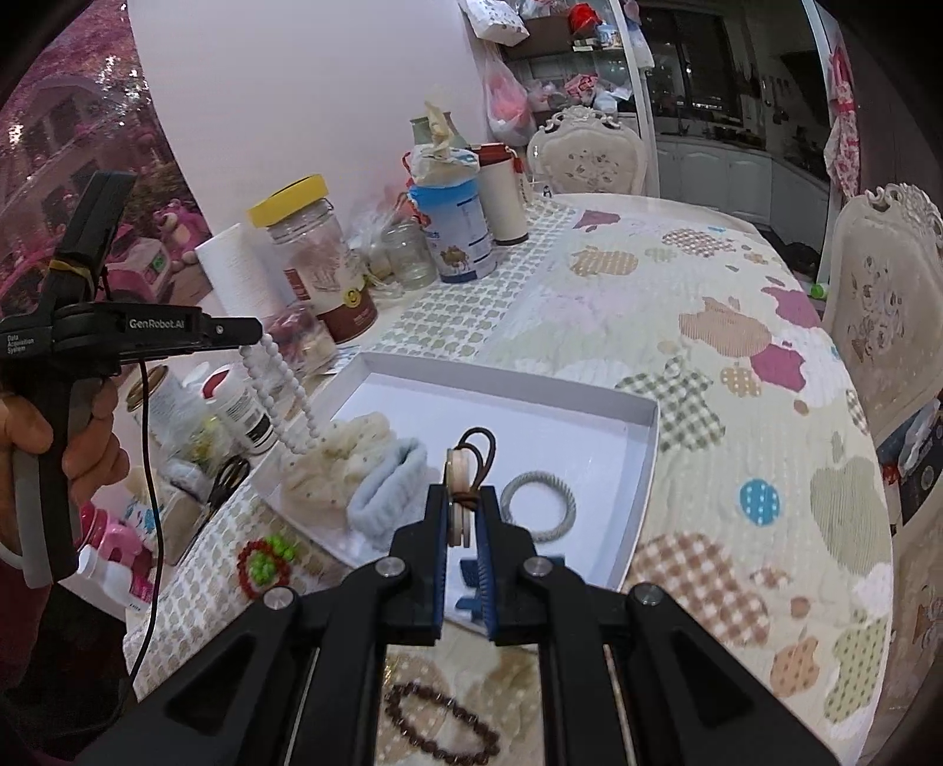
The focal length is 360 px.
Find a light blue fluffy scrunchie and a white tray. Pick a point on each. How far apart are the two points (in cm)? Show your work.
Light blue fluffy scrunchie: at (388, 501), depth ~ 25.0 cm
White tray: at (594, 437), depth ~ 29.2 cm
Offset across the image ~ 17.2 cm
Depth offset = 29.2 - 25.0 = 4.2 cm
Distance = sqrt(offset across the image**2 + depth offset**2) = sqrt(17.2**2 + 4.2**2) = 17.7 cm
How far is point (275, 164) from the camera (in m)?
0.471
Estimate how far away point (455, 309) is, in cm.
50.5
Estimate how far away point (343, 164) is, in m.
0.595
